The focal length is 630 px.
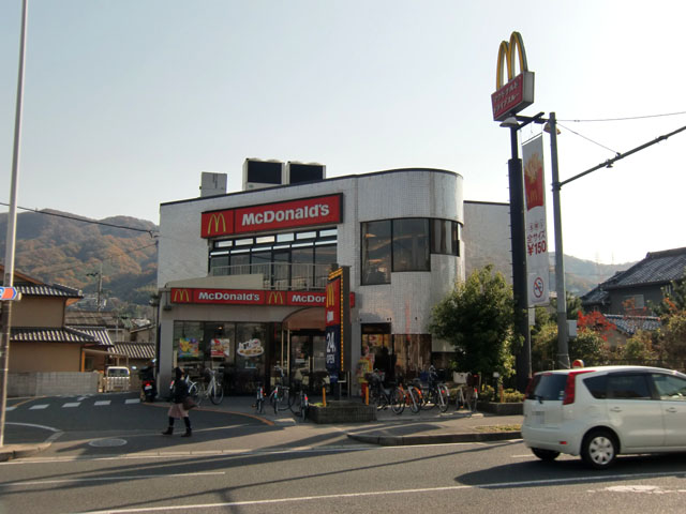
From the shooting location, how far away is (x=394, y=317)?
25.2 m

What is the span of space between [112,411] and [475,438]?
457 inches

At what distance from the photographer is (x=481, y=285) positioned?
72.0ft

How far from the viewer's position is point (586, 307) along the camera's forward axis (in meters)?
53.6

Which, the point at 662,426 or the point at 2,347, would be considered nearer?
the point at 662,426

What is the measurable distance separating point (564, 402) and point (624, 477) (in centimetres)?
138

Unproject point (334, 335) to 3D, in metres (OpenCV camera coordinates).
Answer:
(-0.23, 2.25, 18.05)

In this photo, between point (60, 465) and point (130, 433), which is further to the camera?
point (130, 433)

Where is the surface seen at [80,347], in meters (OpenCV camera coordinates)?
(-14.10, 4.87, 33.94)

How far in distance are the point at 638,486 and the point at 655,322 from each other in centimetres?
3476

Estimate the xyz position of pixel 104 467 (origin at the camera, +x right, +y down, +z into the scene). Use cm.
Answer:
(-414, 365, 1094)

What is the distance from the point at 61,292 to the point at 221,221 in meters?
10.7

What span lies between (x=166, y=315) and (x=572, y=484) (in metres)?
17.7

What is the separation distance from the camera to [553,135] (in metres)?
18.4

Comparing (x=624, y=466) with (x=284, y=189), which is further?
(x=284, y=189)

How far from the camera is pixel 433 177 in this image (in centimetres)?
2608

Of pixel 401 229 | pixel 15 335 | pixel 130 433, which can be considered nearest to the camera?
pixel 130 433

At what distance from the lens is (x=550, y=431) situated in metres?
10.2

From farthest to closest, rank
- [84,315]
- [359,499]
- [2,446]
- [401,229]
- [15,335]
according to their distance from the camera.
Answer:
[84,315]
[15,335]
[401,229]
[2,446]
[359,499]

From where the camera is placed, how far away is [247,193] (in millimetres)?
29781

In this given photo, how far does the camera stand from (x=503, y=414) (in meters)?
19.1

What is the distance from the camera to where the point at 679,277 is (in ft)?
149

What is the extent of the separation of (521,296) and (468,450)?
9958 mm
